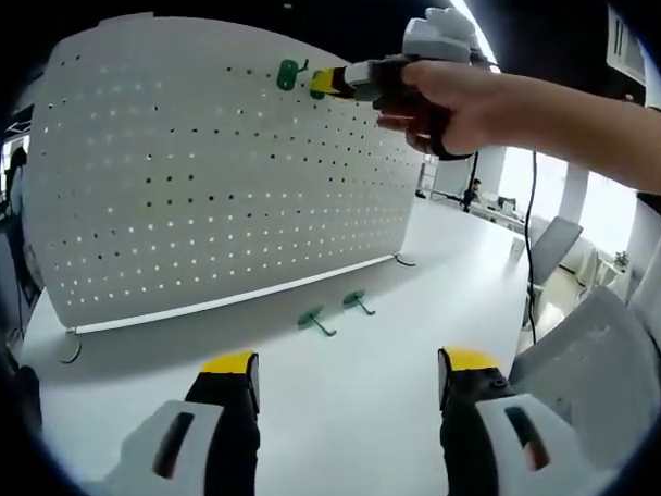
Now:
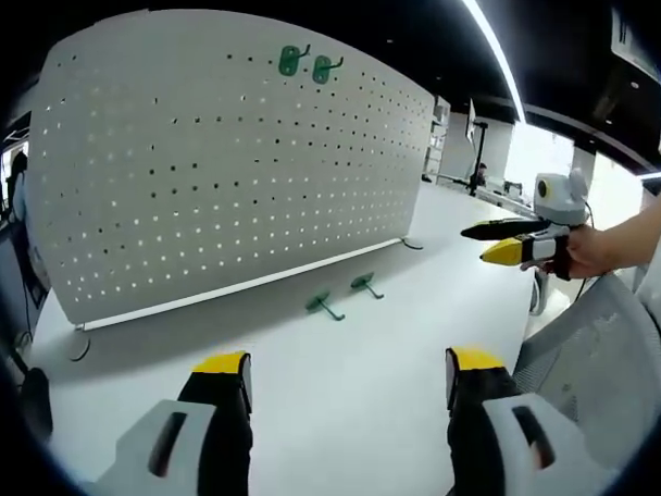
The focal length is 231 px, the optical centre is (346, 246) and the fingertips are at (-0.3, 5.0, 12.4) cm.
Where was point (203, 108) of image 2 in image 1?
[201, 118]
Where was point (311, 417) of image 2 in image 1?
[303, 429]
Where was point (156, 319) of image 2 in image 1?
[148, 327]
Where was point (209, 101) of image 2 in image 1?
[207, 112]
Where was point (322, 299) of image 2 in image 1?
[314, 314]
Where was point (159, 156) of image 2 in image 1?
[156, 165]
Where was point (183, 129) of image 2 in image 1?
[180, 139]
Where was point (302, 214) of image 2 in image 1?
[296, 230]
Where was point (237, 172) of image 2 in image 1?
[232, 185]
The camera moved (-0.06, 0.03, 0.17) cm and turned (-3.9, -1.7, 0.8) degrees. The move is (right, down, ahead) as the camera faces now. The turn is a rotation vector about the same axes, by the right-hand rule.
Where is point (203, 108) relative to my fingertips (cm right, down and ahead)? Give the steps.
Same point in image 1: (201, 118)
Lens distortion: too large to triangulate
Depth ≈ 17.8 cm
Right of the camera ≈ -15.2 cm
Down from the camera ≈ -14.7 cm
From the fingertips = (right, down, depth) - fingertips = (-15.2, -14.7, 17.8) - (-0.3, 5.0, 12.4) = (-14.9, -19.7, 5.4) cm
If I closed now, would that point be between the fingertips? no
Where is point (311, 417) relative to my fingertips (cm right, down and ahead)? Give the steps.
Same point in image 1: (303, 429)
Lens distortion: too large to triangulate
Depth ≈ 16.3 cm
Right of the camera ≈ -3.1 cm
Down from the camera ≈ 15.3 cm
From the fingertips = (right, down, depth) - fingertips = (-3.1, 15.3, 16.3) - (-0.3, 5.0, 12.4) = (-2.8, 10.3, 3.9) cm
If I closed now, would that point be between the fingertips? no
